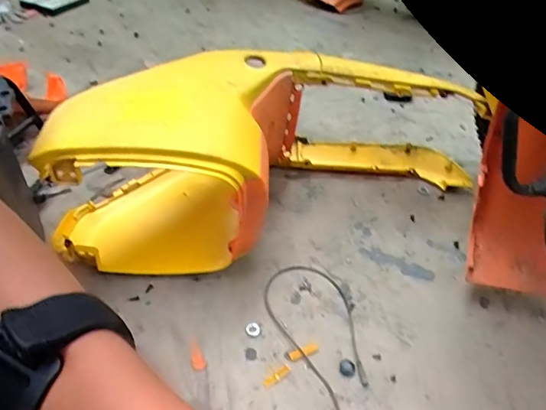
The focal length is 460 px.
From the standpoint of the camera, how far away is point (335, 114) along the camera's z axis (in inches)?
47.38

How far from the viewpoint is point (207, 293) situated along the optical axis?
77.4 cm

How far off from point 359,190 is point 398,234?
0.139 meters

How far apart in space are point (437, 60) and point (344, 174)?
724 mm

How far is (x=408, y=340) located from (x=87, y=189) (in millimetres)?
658

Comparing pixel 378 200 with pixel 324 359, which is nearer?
pixel 324 359

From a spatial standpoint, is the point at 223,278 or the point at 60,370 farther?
the point at 223,278

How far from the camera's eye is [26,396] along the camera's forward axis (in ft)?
0.554

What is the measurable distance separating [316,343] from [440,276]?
28.5 cm

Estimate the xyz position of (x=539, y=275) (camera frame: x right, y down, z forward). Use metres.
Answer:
(0.450, 0.119, 0.775)

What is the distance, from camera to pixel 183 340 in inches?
28.11

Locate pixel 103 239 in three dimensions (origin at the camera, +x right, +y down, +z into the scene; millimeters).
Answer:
(-289, 59, 784)

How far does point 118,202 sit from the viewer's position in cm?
87.0

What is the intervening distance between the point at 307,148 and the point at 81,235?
0.534 metres

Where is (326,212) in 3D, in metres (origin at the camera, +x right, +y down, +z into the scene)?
(0.110, 0.015, 0.951)

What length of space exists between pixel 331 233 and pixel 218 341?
1.040 ft

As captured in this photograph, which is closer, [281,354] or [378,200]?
[281,354]

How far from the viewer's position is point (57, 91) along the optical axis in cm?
105.1

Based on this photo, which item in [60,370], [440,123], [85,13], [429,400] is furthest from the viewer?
[85,13]

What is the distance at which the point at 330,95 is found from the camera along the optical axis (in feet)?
4.121

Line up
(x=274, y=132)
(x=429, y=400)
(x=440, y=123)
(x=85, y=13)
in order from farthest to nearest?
(x=85, y=13) → (x=440, y=123) → (x=274, y=132) → (x=429, y=400)

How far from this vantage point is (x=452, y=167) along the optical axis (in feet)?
3.461

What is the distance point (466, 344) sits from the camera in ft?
2.477
